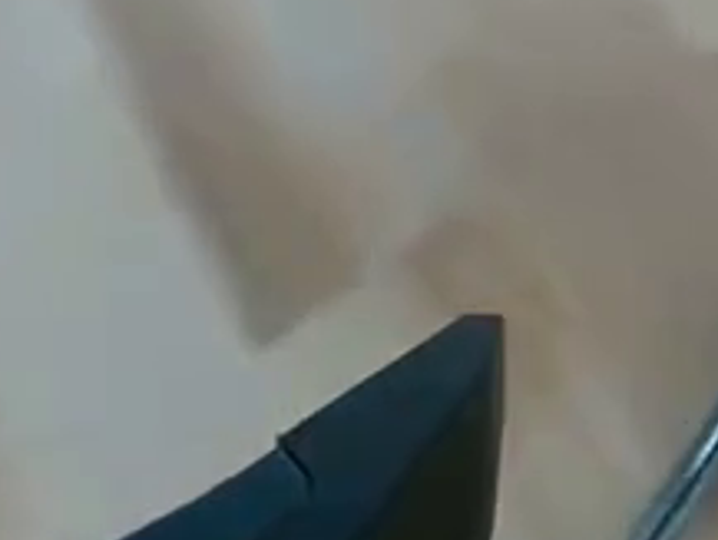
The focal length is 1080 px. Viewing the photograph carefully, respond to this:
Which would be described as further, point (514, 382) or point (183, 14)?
point (183, 14)

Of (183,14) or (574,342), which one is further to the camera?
(183,14)

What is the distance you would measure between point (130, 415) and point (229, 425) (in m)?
0.019

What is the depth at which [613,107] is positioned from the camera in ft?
0.564

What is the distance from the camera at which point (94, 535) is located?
18.6 cm

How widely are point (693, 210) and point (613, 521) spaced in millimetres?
48

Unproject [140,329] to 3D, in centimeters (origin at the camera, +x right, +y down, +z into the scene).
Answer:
(-3.6, 1.0, 19.6)

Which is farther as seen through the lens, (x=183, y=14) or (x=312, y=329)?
(x=183, y=14)

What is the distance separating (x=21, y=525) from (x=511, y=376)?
85mm

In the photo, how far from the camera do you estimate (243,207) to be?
0.643 feet

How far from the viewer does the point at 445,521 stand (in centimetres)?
8.2

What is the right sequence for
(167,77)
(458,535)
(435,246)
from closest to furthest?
(458,535) < (435,246) < (167,77)

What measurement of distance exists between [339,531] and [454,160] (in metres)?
0.120

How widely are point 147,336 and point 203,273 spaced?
0.014m

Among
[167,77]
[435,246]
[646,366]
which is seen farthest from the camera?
[167,77]

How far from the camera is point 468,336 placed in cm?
10.1

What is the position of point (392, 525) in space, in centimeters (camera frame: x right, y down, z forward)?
(0.2, 1.6, 6.9)

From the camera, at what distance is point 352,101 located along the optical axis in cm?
19.4

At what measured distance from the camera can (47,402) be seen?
0.199 meters

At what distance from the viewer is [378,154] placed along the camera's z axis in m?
0.188

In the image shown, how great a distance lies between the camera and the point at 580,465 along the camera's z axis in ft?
0.511

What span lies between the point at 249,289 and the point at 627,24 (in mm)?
78

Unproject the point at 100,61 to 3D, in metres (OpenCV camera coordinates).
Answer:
(-0.049, -0.041, 0.222)
